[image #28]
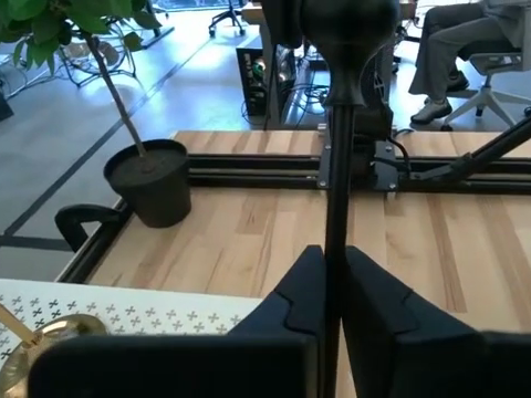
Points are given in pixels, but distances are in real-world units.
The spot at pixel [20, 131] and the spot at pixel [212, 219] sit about 316.7 cm from each other.
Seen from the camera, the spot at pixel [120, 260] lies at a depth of 54.6 cm.
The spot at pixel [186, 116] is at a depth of 289.6 cm.
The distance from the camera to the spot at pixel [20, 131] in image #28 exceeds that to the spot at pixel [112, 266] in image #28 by 253.3 cm.
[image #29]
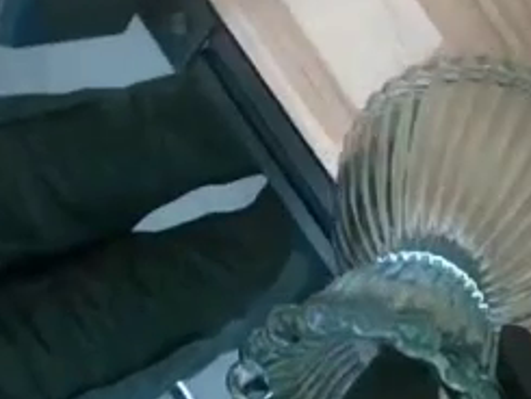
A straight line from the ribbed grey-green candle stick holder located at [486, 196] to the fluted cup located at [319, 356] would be 4.5 cm long.
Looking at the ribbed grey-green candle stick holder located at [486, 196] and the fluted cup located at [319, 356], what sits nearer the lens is the fluted cup.
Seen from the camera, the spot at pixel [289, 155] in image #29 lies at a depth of 19.9 cm.
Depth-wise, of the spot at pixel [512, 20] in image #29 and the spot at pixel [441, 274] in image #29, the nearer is the spot at pixel [441, 274] in image #29.
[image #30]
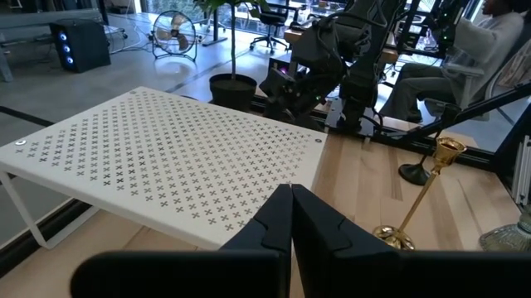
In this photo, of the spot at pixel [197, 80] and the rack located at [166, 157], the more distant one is the spot at pixel [197, 80].
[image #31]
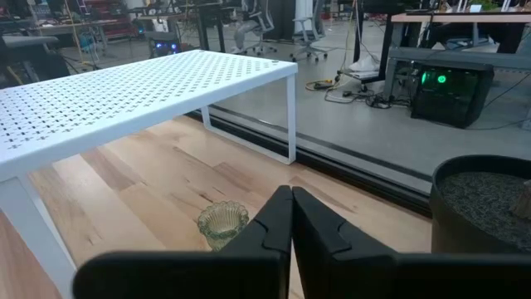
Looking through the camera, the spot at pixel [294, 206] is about 8.6 cm away.
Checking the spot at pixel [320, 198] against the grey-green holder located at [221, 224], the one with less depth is the grey-green holder located at [221, 224].
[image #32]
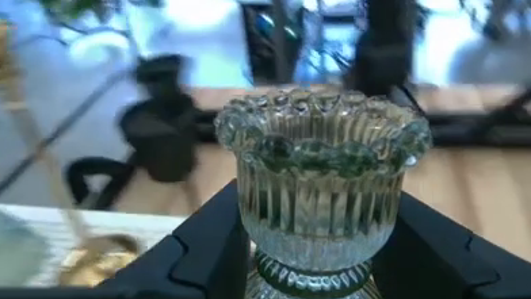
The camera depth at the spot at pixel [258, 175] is 7.9 cm.
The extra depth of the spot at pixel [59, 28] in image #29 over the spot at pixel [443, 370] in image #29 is 12.6 cm.
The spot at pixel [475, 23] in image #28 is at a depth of 190.3 cm.
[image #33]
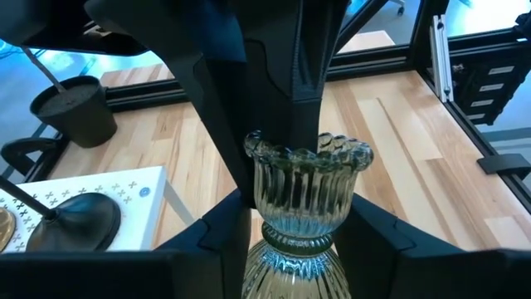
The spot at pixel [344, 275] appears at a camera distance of 9.0 cm.
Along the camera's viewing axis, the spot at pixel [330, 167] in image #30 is 59.8 cm out.
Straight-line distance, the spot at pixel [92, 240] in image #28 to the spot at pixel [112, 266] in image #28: 5.8 cm.
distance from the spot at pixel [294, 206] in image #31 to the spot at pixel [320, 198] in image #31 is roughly 28.3 cm
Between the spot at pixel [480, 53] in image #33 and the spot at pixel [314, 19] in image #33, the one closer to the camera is the spot at pixel [314, 19] in image #33.
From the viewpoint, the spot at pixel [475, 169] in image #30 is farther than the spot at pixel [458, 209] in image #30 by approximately 13.4 cm.
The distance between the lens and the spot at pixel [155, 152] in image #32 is 63.4 cm.
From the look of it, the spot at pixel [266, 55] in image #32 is 270.8 cm from the camera.
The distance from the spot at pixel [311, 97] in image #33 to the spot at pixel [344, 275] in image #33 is 6.0 cm.
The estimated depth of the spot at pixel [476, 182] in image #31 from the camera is 22.2 cm.
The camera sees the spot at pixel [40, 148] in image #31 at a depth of 17.9 cm.
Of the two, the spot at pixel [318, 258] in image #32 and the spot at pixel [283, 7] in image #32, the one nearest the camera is the spot at pixel [318, 258] in image #32.
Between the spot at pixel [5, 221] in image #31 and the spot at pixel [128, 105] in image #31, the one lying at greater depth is the spot at pixel [5, 221] in image #31.
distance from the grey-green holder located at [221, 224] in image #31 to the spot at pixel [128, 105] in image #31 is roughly 13.9 cm
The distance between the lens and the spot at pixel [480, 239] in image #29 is 11.9 cm.
